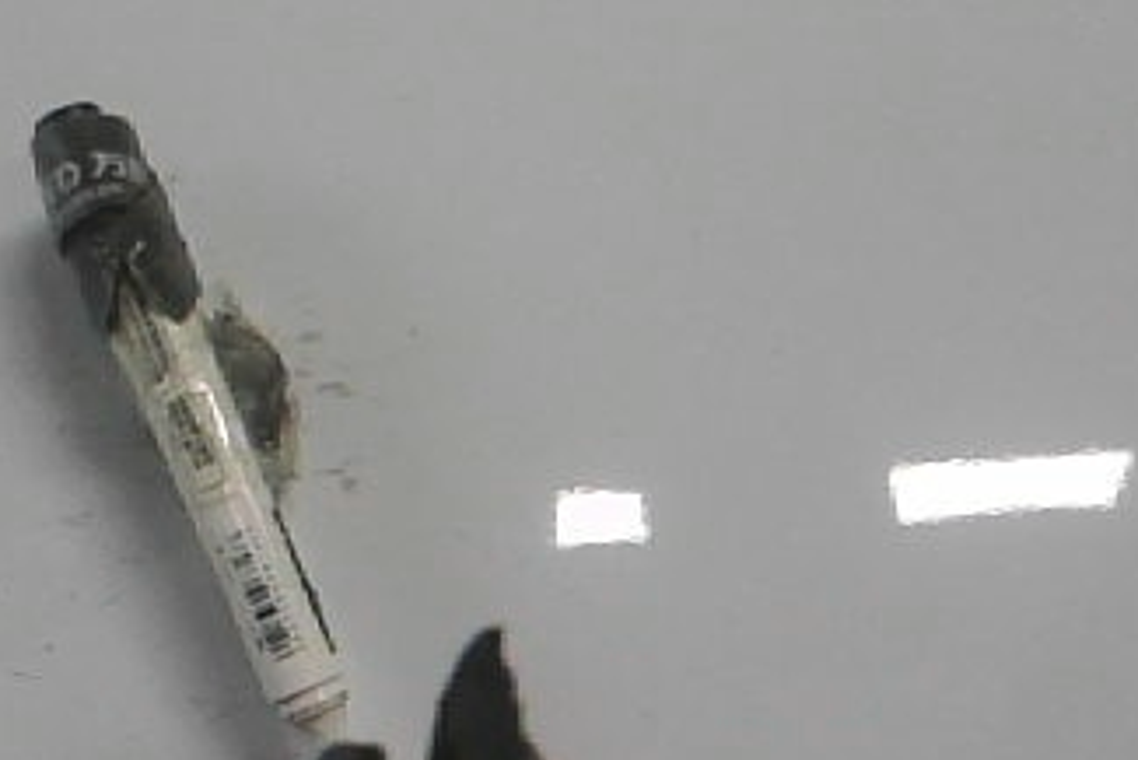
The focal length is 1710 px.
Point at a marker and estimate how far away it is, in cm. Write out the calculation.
Position in the image: (120, 236)
Edges: (63, 111), (342, 711)
Size in pixels = √((342 - 63)² + (711 - 111)²) = 662 px
Physical size ≈ 11.7 cm
Depth = focal length · physical size / size in pixels = 1710 · 11.7 / 662 = 30.2 cm
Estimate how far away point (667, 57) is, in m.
0.333
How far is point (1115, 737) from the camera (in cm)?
32.2
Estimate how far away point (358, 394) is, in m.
0.327
